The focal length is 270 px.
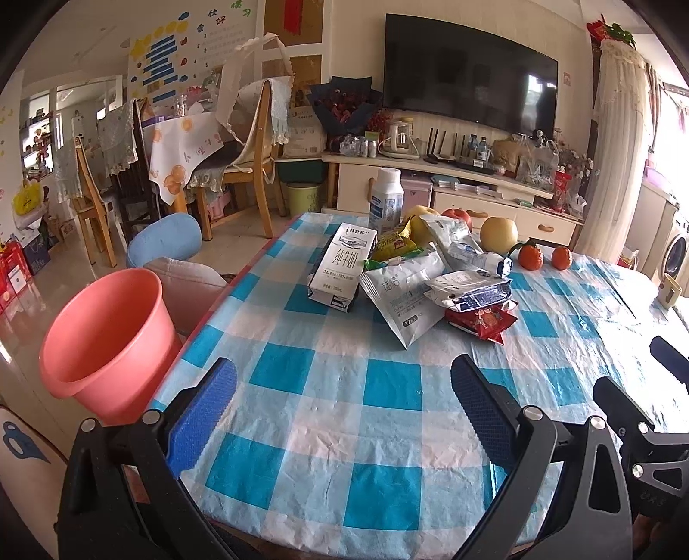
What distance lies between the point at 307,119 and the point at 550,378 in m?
1.691

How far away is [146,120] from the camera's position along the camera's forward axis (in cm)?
84.3

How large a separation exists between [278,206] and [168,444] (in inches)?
71.43

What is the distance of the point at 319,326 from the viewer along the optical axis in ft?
1.003

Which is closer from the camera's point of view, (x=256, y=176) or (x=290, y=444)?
(x=290, y=444)

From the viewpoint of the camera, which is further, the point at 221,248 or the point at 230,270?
the point at 221,248

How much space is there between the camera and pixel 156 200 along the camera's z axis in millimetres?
1115

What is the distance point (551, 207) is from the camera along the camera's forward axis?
1.301 meters

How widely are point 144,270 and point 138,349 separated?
0.463 feet

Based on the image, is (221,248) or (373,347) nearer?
(373,347)

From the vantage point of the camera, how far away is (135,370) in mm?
200

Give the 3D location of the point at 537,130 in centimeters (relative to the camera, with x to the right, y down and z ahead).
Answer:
(130.0, -105.2, 121.5)

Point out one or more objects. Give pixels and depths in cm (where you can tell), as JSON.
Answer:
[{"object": "milk carton", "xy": [340, 267], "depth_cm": 33.0}, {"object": "pink bucket", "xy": [108, 340]}]

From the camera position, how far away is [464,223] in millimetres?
439

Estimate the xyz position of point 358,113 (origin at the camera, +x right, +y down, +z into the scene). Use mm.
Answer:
(65, -952, 1255)

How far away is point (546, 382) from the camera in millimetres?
231

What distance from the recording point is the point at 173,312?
1.285 feet

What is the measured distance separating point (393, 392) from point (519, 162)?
174.3 cm
